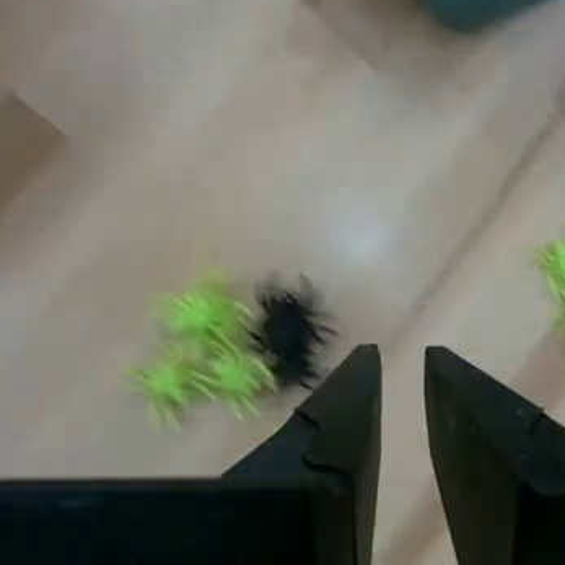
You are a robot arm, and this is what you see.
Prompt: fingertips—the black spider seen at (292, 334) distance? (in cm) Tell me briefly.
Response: About 10.2 centimeters.

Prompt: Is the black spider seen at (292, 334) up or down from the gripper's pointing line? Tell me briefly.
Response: It's down.

